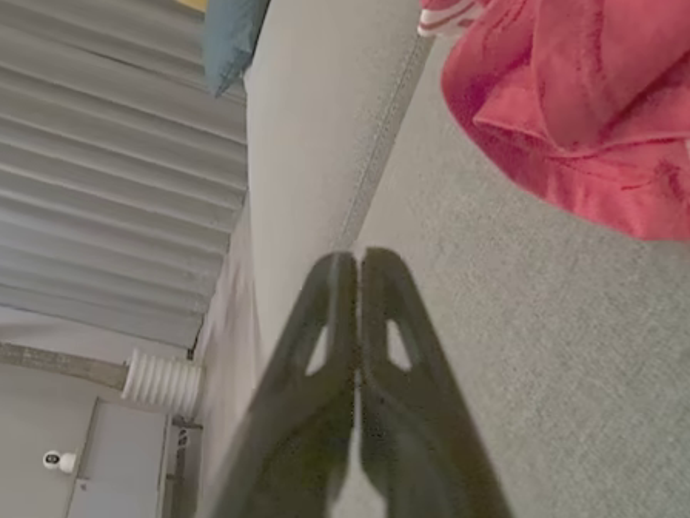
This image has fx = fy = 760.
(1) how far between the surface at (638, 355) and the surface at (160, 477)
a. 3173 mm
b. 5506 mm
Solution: a
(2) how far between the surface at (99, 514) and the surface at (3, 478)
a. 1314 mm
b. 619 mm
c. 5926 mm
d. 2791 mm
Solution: b
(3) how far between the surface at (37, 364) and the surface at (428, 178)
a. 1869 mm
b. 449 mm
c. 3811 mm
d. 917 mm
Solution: c
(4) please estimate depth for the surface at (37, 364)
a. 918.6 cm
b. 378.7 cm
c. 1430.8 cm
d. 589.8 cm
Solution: b
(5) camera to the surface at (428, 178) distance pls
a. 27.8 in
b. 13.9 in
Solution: b
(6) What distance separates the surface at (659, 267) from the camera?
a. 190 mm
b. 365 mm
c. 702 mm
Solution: a
